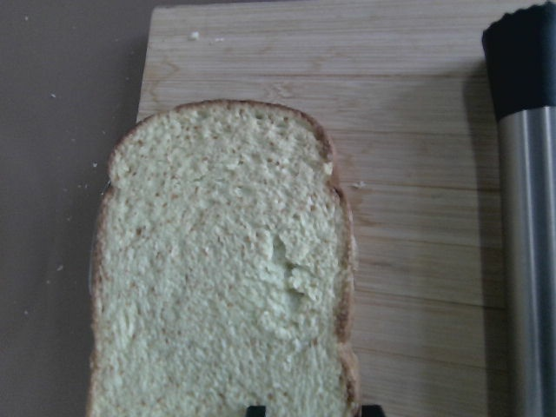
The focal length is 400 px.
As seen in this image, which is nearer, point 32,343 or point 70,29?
point 32,343

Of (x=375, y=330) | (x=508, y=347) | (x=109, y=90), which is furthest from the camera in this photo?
(x=109, y=90)

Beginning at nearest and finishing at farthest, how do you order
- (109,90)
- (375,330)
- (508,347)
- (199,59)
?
1. (508,347)
2. (375,330)
3. (199,59)
4. (109,90)

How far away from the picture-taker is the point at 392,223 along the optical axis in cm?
16.9

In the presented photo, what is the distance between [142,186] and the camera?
0.562 ft

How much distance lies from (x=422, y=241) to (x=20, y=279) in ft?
0.698

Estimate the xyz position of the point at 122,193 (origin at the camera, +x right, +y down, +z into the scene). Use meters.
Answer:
(-0.067, -0.006, 0.172)

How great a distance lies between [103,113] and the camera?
0.226 m

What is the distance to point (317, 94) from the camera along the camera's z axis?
183 millimetres

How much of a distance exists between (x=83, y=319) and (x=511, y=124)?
21.6cm

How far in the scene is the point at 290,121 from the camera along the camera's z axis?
6.45 inches

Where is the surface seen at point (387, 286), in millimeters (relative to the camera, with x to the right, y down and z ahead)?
(45, 33, 166)

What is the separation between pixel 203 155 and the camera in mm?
169

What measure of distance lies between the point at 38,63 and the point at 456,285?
0.259m

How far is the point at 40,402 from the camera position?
0.688ft

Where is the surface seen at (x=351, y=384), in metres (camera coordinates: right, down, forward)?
(0.027, 0.066, 0.149)

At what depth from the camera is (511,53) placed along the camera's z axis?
0.142 m

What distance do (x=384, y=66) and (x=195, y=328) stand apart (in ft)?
0.450

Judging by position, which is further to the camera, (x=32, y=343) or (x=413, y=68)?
(x=32, y=343)

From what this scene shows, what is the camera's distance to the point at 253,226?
0.159 metres

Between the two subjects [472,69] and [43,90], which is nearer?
[472,69]

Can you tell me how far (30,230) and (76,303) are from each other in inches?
2.05

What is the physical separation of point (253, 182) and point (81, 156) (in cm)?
12.0
